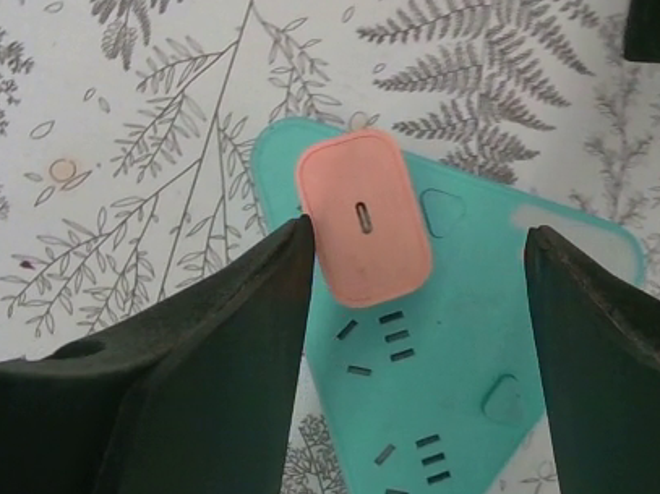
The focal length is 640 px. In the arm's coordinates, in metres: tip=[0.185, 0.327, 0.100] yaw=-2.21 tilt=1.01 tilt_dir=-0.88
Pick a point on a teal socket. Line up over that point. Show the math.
Teal socket: at (456, 418)
Where the gripper would land: (335, 231)
Error right in the picture ≈ 0.031 m
Error up in the picture ≈ -0.058 m
Picture right, in the arm's axes = (cos(yaw), sin(yaw)) = (cos(-2.21), sin(-2.21)) = (-0.597, -0.803)
Picture up, in the arm's axes = (-sin(yaw), cos(yaw)) = (0.803, -0.597)
Move = error right × picture right + error up × picture up = 0.031 × (-0.597, -0.803) + (-0.058) × (0.803, -0.597) = (-0.065, 0.010) m
New position = tip + move = (0.185, 0.327) + (-0.065, 0.010) = (0.120, 0.337) m
Length of the move = √((-0.065)² + 0.010²) = 0.066 m
Lined up before the move (within 0.02 m)? 0.066 ≥ 0.02, so no
